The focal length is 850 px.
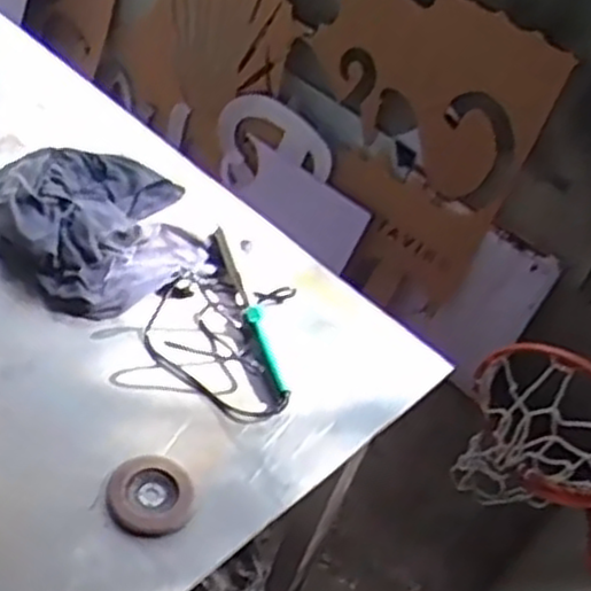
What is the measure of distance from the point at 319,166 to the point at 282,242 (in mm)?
925

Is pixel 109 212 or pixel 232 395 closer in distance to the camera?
pixel 232 395

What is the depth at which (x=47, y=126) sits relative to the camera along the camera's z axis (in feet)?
4.17

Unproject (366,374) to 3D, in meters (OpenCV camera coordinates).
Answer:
(0.086, 0.099, 1.066)

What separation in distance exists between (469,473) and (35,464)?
41.79 inches

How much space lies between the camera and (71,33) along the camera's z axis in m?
2.29

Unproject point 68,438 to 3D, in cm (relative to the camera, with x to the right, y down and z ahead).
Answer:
(-24.8, 15.7, 89.9)

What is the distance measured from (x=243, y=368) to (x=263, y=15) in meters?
1.20

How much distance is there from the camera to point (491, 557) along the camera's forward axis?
71.83 inches

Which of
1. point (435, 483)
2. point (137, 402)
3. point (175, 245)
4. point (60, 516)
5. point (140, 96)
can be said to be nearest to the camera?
point (60, 516)

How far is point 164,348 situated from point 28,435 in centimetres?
20.1

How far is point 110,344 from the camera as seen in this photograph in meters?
1.01

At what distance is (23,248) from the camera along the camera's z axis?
3.394 feet

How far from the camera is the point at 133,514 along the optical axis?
0.86 meters

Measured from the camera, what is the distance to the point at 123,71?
7.534ft

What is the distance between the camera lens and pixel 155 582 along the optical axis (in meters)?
0.82

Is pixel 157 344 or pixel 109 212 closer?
pixel 157 344

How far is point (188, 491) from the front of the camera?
0.89 m

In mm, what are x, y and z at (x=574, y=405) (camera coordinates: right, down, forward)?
(446, 182, 1436)

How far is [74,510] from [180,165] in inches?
22.50

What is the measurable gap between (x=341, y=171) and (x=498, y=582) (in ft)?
3.15

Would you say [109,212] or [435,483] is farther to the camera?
[435,483]

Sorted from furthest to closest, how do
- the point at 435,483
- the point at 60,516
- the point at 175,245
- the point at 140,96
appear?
1. the point at 140,96
2. the point at 435,483
3. the point at 175,245
4. the point at 60,516
